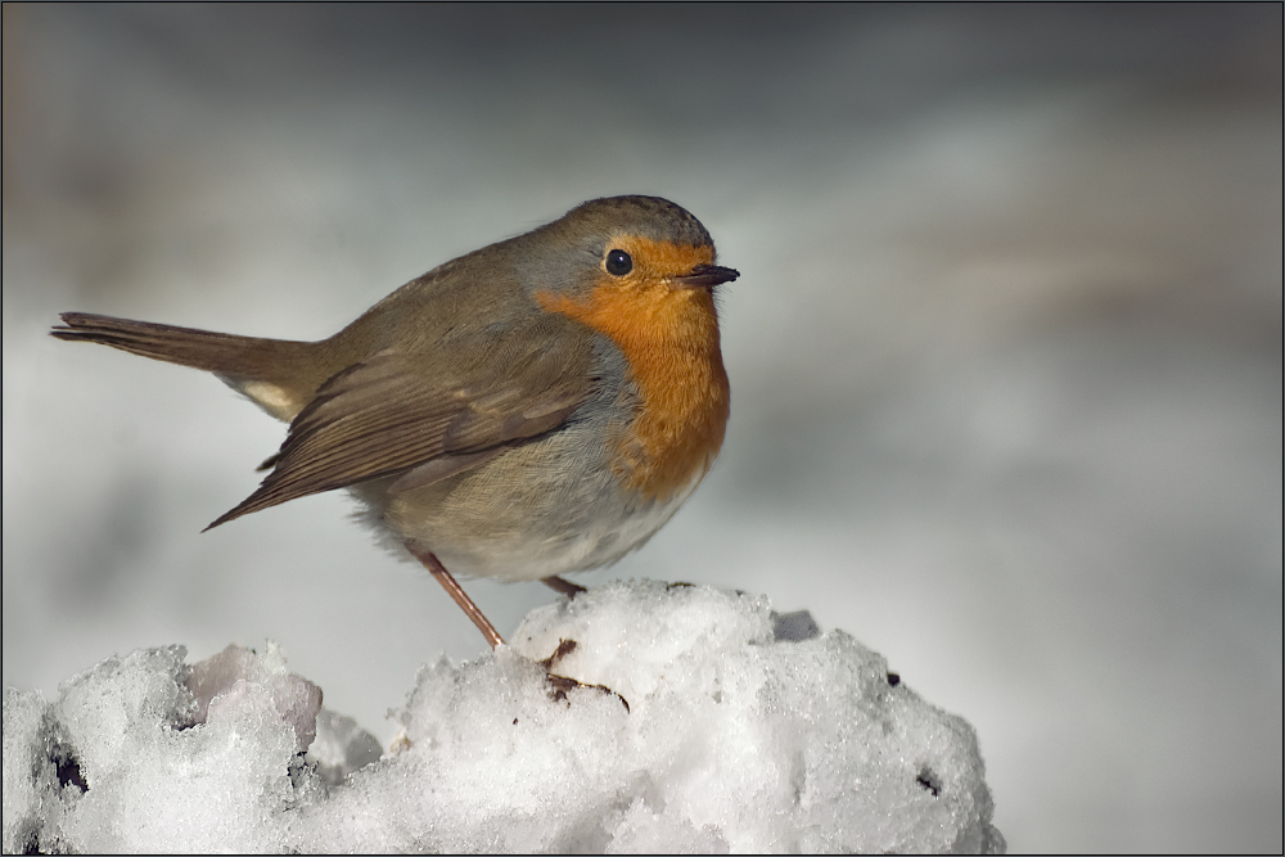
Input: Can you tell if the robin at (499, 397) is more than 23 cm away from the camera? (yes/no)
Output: yes
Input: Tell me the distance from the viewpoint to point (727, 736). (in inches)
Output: about 10.5 in
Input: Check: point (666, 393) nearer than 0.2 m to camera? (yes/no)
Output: no
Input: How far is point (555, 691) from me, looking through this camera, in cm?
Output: about 28.2 cm
